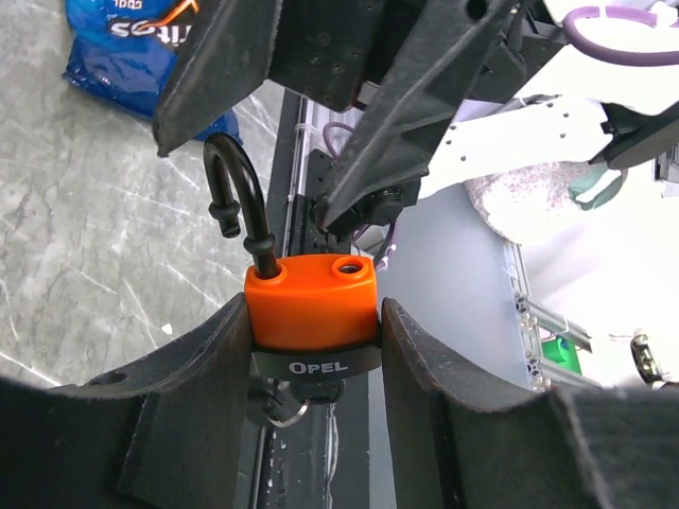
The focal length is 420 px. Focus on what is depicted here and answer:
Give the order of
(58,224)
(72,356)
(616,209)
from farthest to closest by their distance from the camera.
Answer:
(616,209), (58,224), (72,356)

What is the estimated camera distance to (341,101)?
183 mm

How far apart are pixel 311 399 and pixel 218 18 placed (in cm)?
12.8

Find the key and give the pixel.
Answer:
[290,399]

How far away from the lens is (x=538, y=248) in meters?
1.368

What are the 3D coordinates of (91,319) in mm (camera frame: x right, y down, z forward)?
(-189, 48, 316)

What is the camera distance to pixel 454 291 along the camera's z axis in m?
0.664

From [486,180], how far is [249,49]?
71.4 centimetres

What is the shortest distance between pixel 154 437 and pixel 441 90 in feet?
0.487

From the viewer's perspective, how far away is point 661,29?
319 millimetres

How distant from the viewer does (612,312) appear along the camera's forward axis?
1.473 meters

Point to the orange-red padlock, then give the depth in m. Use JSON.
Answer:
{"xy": [314, 301], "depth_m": 0.126}

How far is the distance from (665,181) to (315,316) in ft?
1.893

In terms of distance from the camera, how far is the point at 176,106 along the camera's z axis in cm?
12.7

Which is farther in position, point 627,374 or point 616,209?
point 616,209

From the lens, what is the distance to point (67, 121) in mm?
361

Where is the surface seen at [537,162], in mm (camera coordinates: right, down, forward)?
(208, -99, 431)

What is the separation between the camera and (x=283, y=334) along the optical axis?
0.428 feet

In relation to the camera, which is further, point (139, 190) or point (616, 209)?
point (616, 209)
